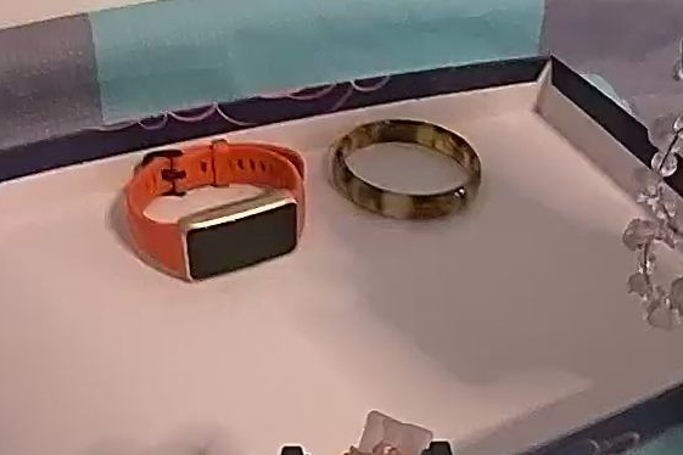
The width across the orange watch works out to 0.063 metres.
